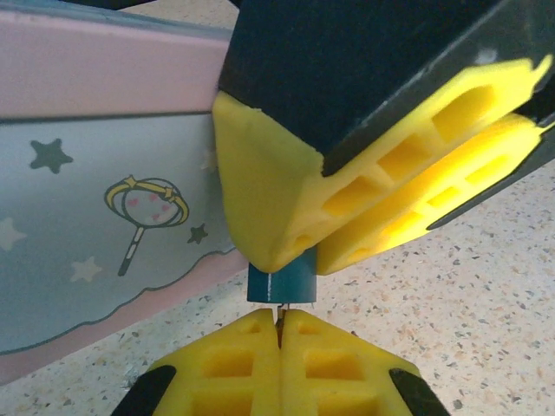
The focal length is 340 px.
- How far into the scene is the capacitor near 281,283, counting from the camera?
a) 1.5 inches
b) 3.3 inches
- b
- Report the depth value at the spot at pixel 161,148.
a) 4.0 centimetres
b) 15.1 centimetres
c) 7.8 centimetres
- c
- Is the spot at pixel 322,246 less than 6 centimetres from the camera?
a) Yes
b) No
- b
